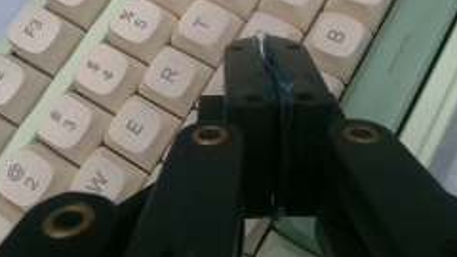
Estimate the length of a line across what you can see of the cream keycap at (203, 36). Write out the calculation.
Real size ~ 1.7 cm
Edge pixels: (193, 56), (219, 7)
Size in the image = sqrt((219 - 193)**2 + (56 - 7)**2) = 55 px
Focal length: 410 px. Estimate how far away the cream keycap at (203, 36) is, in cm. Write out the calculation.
Distance from the camera = focal length * real size / size in the image = 410 * 1.7 / 55 = 12.7 cm
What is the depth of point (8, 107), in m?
0.13
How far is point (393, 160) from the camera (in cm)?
7.0
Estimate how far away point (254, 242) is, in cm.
10.8
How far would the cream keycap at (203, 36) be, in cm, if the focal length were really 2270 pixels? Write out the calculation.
Distance from the camera = focal length * real size / size in the image = 2270 * 1.7 / 55 = 70.2 cm
